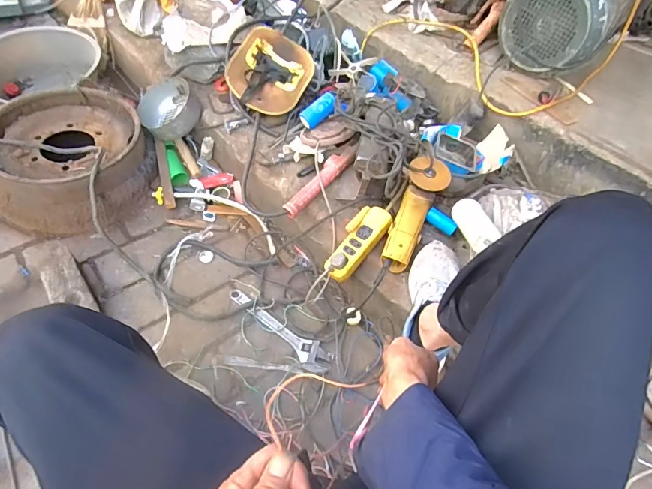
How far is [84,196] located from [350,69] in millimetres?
815

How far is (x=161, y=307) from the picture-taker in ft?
3.252

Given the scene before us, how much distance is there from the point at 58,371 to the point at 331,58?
1161 millimetres

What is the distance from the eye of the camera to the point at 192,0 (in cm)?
131.8

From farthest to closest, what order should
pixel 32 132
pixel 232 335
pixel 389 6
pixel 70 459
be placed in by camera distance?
pixel 389 6
pixel 32 132
pixel 232 335
pixel 70 459

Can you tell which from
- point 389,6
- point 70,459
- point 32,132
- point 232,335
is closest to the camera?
point 70,459

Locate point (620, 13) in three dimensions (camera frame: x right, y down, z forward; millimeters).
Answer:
(731, -575, 1104)

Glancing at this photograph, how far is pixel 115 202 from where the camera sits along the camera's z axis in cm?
111.2

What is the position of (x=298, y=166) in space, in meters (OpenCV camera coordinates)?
(-0.075, -0.205, 1.113)

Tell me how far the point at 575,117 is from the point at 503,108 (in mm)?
171

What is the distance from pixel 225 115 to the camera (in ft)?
4.030

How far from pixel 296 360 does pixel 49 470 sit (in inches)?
23.76

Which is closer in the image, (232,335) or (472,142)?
(232,335)

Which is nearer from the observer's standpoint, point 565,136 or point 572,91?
point 565,136

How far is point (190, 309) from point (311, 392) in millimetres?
344

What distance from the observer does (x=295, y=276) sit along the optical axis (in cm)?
110.5

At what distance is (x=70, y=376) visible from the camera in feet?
1.357

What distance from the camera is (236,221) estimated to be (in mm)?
1194

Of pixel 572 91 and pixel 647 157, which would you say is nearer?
pixel 647 157

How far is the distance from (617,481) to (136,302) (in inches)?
37.17

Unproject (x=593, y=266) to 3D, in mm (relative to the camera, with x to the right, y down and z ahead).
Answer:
(232, 19, 384)

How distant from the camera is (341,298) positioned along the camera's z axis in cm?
106.7

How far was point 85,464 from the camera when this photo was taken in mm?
398
